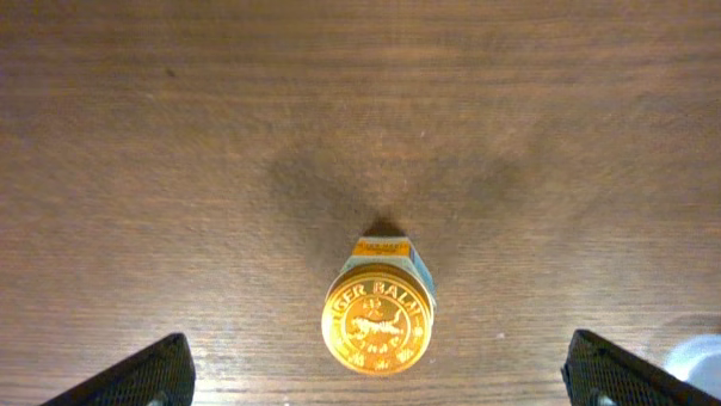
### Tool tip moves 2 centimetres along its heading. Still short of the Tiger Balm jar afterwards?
yes

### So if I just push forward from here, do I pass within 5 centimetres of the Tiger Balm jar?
yes

